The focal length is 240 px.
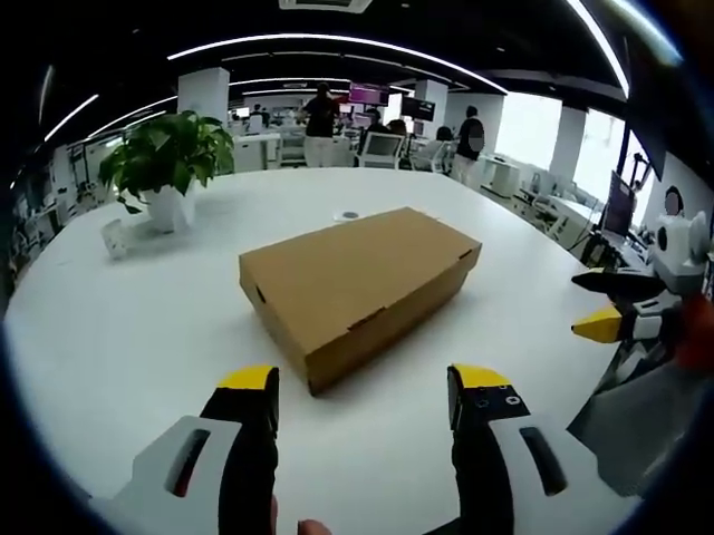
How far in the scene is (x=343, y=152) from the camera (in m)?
2.841

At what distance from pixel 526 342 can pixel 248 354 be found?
0.382m

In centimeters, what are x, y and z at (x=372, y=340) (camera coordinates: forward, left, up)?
(22.0, -0.6, -7.2)

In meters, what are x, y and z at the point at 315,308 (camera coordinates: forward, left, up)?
(0.194, 0.042, -0.036)

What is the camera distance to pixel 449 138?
3.005 meters

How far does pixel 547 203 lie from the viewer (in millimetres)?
2811

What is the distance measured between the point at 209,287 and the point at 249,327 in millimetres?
121

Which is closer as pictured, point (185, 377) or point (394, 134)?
point (185, 377)

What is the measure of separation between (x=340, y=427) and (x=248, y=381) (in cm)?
14.5

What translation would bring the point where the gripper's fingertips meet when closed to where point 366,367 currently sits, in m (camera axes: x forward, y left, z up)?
(0.122, -0.004, -0.063)

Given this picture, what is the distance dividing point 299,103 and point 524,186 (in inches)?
235.03

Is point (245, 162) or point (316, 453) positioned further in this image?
point (245, 162)

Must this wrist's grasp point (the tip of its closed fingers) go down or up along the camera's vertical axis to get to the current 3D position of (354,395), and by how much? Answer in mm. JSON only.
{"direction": "down", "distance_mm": 82}

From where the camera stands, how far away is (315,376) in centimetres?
18.3

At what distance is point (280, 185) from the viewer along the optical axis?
760 millimetres

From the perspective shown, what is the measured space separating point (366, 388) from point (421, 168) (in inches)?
131.23

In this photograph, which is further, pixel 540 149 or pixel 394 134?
pixel 540 149

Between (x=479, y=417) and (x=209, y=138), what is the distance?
0.668 meters

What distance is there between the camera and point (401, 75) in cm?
490.5

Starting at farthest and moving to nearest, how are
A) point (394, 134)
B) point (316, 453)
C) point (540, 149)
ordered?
point (540, 149) > point (394, 134) > point (316, 453)

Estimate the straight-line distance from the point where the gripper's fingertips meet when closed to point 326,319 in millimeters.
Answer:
68

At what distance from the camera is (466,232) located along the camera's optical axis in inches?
22.84

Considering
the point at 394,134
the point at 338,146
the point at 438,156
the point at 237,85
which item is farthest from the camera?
the point at 237,85

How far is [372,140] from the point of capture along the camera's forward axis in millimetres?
2374

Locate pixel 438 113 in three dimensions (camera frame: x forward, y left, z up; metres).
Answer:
(5.389, -2.066, 4.301)

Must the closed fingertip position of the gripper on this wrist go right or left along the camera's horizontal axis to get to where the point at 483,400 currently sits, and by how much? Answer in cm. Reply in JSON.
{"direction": "right", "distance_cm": 5.0}

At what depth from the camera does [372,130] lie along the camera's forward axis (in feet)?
7.681
